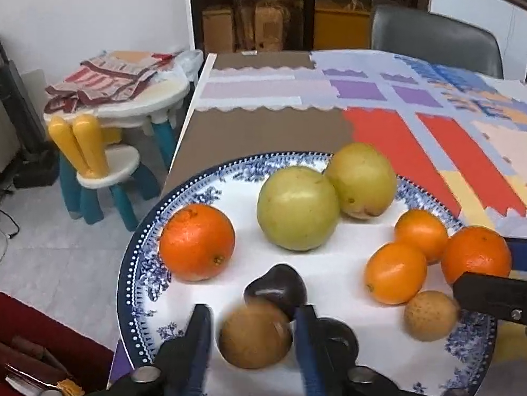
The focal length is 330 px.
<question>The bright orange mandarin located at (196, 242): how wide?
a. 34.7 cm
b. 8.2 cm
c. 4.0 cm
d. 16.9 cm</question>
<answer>c.</answer>
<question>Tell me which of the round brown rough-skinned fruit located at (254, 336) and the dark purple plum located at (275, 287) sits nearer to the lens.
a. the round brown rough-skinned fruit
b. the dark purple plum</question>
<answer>a.</answer>
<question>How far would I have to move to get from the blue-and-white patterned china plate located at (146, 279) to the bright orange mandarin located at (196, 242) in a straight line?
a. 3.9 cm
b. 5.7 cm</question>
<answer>a.</answer>
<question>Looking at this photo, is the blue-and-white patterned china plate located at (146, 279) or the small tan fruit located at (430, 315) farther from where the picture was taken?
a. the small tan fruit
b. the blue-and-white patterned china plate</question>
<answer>b.</answer>
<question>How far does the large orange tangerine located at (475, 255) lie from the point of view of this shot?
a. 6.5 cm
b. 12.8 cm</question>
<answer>b.</answer>
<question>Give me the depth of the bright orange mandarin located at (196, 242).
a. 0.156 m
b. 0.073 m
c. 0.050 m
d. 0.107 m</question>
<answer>a.</answer>
